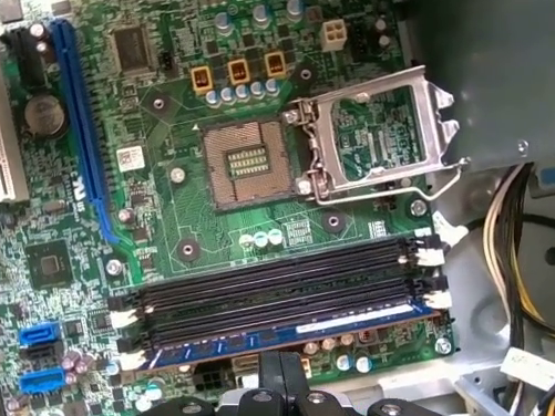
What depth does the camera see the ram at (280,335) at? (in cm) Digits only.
20.1
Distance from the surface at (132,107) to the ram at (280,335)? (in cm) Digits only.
13.4
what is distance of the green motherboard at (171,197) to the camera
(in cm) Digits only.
22.0
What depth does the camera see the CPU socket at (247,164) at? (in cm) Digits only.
22.1
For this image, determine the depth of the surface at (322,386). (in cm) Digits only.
23.4
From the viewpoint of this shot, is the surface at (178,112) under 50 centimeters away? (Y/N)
Y
